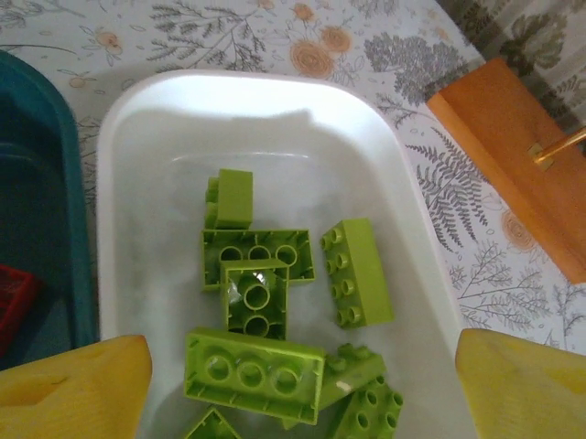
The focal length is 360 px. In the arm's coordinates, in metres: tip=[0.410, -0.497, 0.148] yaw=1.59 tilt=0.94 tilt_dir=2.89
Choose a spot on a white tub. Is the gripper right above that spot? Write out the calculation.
White tub: at (275, 91)
Spot straight below the gripper: (241, 365)
Gap right in the picture: about 0.006 m
Gap up in the picture: about 0.144 m
Picture right, in the arm's axes = (cos(yaw), sin(yaw)) = (cos(1.59), sin(1.59)) = (-0.019, 1.000)
Picture up, in the arm's axes = (-sin(yaw), cos(yaw)) = (-1.000, -0.019)
Move = gap right * picture right + gap up * picture up = 0.006 * (-0.019, 1.000) + 0.144 * (-1.000, -0.019) = (-0.144, 0.003) m
New position = tip + move = (0.410, -0.497) + (-0.144, 0.003) = (0.266, -0.494) m
Distance to move = sqrt((-0.144)^2 + 0.003^2) = 0.144 m
Lined up (within 0.02 m)? 0.144 >= 0.02, so no
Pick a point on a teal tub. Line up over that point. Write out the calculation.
Teal tub: at (37, 183)
Spot straight below the gripper: (241, 365)
Gap right in the picture: about -0.113 m
Gap up in the picture: about 0.093 m
Picture right, in the arm's axes = (cos(yaw), sin(yaw)) = (cos(1.59), sin(1.59)) = (-0.019, 1.000)
Picture up, in the arm's axes = (-sin(yaw), cos(yaw)) = (-1.000, -0.019)
Move = gap right * picture right + gap up * picture up = -0.113 * (-0.019, 1.000) + 0.093 * (-1.000, -0.019) = (-0.091, -0.115) m
New position = tip + move = (0.410, -0.497) + (-0.091, -0.115) = (0.319, -0.612) m
Distance to move = sqrt((-0.091)^2 + (-0.115)^2) = 0.147 m
Lined up before moving (within 0.02 m)? 0.147 >= 0.02, so no
